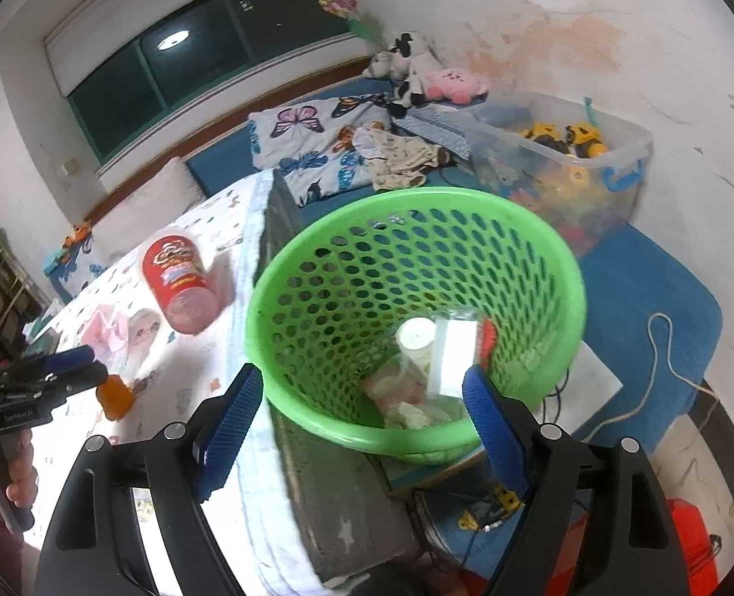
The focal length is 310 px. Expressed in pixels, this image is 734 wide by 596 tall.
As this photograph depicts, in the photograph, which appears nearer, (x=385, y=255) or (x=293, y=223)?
(x=385, y=255)

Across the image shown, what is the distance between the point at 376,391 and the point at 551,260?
280 millimetres

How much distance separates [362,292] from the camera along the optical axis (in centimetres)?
38.3

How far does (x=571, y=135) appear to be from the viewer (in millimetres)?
515

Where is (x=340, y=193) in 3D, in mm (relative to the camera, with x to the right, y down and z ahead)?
(-96, -379, 1077)

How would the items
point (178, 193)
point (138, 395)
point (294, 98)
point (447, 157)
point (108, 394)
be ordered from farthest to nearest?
point (294, 98) → point (178, 193) → point (447, 157) → point (138, 395) → point (108, 394)

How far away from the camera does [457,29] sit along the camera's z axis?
761 millimetres

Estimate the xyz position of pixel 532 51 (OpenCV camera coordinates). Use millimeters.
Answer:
(468, -678, 556)

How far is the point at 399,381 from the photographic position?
16.06 inches

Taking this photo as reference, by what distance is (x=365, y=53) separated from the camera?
1.57 metres

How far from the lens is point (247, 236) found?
1.274 ft

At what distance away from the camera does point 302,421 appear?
0.558 ft

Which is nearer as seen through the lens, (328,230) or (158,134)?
(328,230)

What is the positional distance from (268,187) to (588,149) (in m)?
0.68

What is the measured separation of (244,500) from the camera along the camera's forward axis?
152mm

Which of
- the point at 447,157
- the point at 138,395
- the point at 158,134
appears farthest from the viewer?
the point at 158,134

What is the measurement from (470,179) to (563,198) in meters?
0.44

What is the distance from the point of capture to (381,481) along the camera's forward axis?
0.33 m

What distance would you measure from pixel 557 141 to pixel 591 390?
48.3 centimetres

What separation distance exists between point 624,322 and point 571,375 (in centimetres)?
15.9

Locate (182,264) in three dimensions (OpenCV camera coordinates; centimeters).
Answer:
(-18.5, -3.2, 27.0)

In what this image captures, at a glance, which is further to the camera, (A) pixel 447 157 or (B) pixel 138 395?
(A) pixel 447 157

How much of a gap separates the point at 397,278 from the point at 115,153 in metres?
2.38
